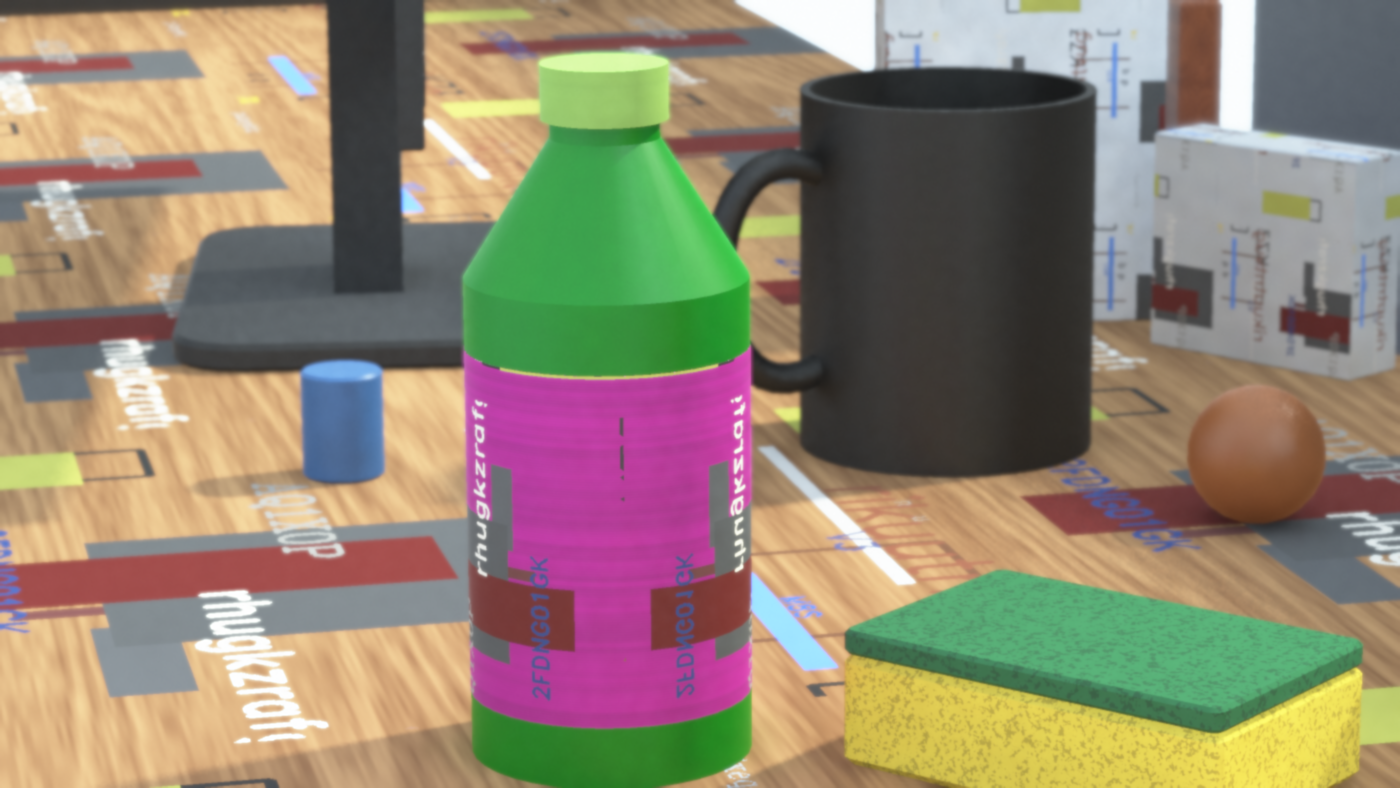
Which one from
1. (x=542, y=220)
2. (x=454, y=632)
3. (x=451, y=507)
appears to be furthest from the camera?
(x=451, y=507)

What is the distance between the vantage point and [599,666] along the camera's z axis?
2.934ft

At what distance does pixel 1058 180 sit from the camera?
3.839 ft

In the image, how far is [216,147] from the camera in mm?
1768

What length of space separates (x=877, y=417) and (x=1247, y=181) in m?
0.203

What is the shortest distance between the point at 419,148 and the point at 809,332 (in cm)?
13.5

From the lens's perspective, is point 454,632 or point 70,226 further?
point 70,226

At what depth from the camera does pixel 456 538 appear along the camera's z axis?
1116 mm

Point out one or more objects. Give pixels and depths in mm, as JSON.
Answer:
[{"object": "box", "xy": [1276, 250], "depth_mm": 1311}, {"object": "bottle", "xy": [608, 454], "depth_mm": 883}]

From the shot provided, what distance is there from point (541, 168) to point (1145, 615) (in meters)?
0.178

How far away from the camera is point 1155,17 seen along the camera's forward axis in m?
1.369

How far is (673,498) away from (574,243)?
63 millimetres

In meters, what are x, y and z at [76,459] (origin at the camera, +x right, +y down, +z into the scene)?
(-0.193, 0.020, 1.208)

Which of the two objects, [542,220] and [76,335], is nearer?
[542,220]

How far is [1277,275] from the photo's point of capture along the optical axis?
4.306ft

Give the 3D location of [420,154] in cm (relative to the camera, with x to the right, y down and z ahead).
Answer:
(-12.5, -10.7, 174.6)

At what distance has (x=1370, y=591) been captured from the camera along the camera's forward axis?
1.057m

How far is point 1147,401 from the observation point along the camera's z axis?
1274 millimetres
